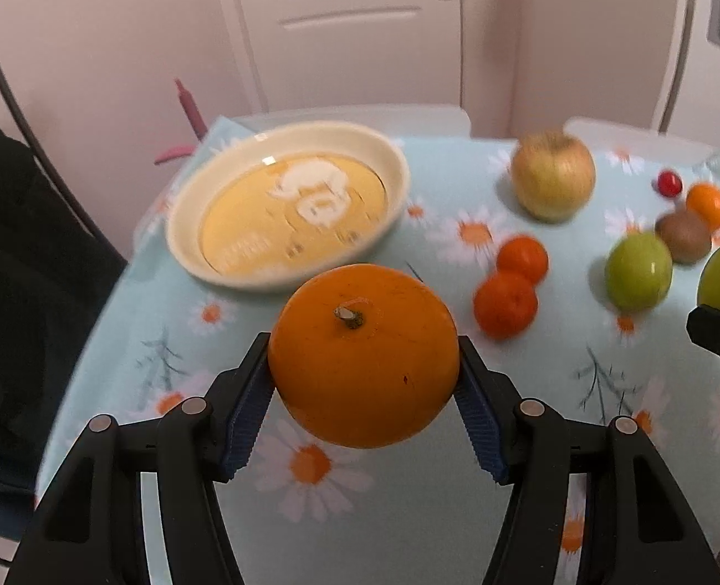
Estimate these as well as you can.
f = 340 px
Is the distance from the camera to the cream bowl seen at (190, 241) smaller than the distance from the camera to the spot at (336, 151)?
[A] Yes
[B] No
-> A
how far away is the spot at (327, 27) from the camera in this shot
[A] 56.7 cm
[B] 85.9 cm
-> B
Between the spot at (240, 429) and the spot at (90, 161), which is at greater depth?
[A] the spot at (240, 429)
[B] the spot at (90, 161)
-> B
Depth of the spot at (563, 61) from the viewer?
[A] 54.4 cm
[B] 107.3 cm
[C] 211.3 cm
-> A
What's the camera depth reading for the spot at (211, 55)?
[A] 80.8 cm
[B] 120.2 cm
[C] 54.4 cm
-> A
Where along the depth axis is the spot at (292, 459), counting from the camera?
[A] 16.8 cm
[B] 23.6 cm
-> A
